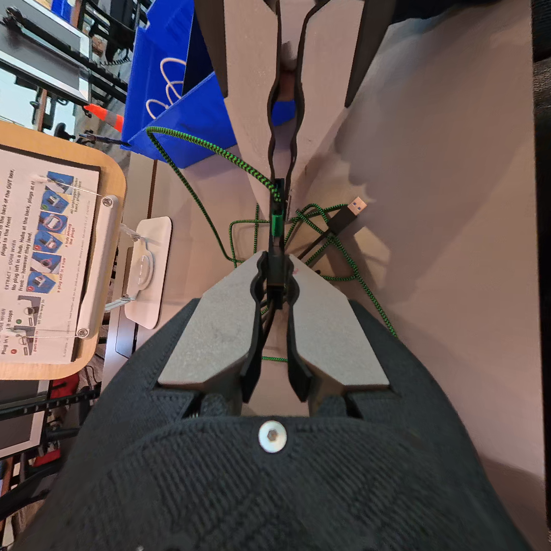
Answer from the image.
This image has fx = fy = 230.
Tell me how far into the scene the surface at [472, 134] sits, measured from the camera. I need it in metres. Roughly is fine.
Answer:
0.18 metres
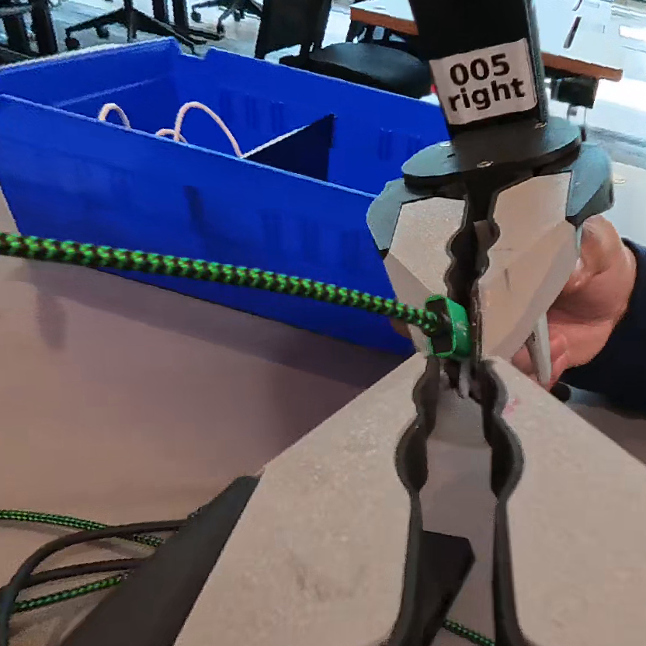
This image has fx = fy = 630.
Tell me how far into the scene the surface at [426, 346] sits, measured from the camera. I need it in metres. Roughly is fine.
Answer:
0.16 metres
